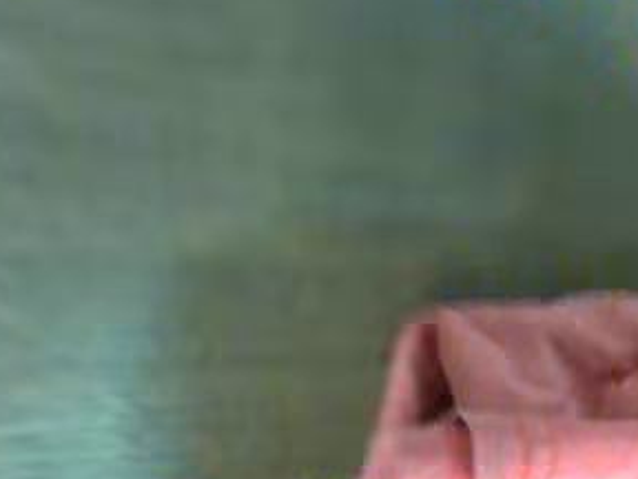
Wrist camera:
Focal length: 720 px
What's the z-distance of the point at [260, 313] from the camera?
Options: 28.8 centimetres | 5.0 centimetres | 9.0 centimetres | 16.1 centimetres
16.1 centimetres
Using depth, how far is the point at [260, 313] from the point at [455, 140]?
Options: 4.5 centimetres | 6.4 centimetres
6.4 centimetres
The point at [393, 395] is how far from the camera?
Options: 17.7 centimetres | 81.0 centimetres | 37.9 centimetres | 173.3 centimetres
17.7 centimetres
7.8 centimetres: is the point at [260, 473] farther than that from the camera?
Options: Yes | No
Yes
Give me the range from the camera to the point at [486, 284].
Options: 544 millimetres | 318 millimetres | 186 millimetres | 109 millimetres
186 millimetres
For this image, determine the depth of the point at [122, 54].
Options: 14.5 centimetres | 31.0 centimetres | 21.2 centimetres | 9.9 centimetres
14.5 centimetres
